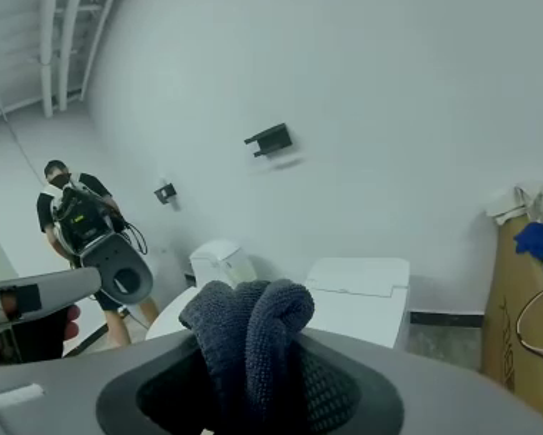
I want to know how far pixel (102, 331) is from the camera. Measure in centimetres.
Estimated at 186.6 centimetres.
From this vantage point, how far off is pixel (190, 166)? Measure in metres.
That's 1.373 metres.
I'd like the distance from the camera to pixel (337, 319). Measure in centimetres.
About 66.4 centimetres from the camera.
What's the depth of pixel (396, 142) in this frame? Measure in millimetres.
685 millimetres.
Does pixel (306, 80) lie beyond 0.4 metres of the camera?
Yes.
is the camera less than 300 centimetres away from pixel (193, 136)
Yes.
